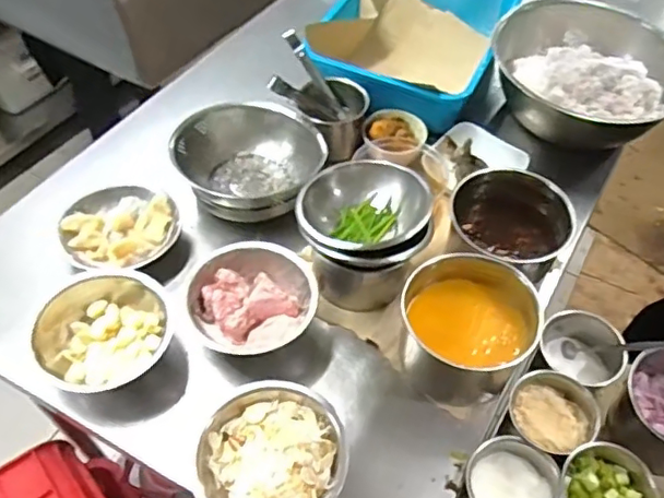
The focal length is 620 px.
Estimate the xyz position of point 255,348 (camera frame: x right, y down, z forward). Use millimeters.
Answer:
(-95, 126, 777)

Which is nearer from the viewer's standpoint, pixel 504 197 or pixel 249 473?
pixel 249 473

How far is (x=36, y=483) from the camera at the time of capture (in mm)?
1020

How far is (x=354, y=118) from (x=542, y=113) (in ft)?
1.015

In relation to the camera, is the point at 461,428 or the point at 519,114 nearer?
the point at 461,428

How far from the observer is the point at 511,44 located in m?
1.075

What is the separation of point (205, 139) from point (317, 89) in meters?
0.191

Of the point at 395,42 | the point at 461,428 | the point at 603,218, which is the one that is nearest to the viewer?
the point at 461,428

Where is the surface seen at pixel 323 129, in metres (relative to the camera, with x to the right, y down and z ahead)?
(-0.011, -0.185, 0.999)

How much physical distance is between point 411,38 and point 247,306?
702 mm

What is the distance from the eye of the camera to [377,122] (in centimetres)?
99.3

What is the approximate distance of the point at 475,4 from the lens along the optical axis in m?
1.231

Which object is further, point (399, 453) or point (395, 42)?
point (395, 42)

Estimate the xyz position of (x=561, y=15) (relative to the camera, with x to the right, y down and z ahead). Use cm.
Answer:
(41.1, -41.3, 112.4)

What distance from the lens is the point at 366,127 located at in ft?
3.307

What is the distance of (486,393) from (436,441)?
8.9cm

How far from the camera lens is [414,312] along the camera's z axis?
78.0 cm

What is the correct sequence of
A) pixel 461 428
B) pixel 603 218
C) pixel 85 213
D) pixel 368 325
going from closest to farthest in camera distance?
pixel 461 428 < pixel 368 325 < pixel 85 213 < pixel 603 218

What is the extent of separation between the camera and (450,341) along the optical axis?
2.574 ft

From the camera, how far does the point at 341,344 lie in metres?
0.824

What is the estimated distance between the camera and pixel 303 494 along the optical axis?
0.654 metres

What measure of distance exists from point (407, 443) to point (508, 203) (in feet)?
1.184

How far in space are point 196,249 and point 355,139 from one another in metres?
0.305
